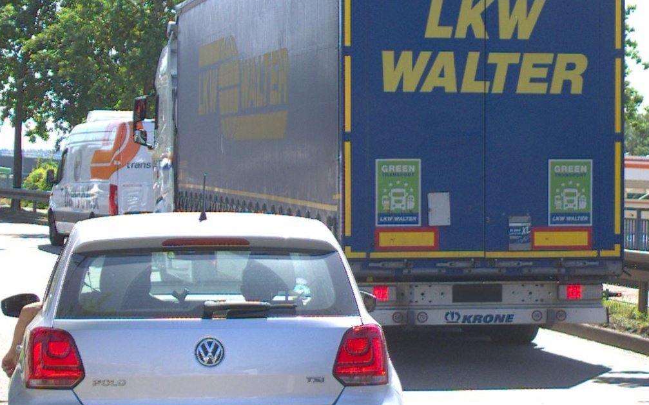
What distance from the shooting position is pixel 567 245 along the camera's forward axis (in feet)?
63.6

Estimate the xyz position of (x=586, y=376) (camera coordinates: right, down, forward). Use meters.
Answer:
(2.22, 1.47, 18.76)

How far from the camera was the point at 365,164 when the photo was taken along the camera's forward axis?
1911 cm

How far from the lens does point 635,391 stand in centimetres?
1737

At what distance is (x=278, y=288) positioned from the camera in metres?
9.18

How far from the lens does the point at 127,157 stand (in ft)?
139

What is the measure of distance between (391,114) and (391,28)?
74 cm

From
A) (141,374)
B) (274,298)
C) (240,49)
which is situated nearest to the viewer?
(141,374)

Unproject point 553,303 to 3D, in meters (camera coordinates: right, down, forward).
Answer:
(2.03, 0.89, 19.62)

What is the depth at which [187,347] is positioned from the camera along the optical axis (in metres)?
8.73

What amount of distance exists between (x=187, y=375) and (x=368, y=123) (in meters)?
10.5

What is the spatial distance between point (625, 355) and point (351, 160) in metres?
3.39

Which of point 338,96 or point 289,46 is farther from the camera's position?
point 289,46

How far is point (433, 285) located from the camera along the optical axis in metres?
23.0

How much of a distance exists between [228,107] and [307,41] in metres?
6.94

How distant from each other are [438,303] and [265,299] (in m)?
10.7

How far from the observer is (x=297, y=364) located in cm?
876

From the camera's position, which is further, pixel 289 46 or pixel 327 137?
pixel 289 46

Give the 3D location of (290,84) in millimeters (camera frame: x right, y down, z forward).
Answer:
(-352, -1212, 22898)

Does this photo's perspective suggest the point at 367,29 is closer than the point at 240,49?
Yes

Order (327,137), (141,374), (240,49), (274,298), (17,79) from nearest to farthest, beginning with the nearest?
(141,374), (274,298), (327,137), (240,49), (17,79)

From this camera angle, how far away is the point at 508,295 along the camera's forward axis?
1950cm

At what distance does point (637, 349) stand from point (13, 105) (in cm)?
5003
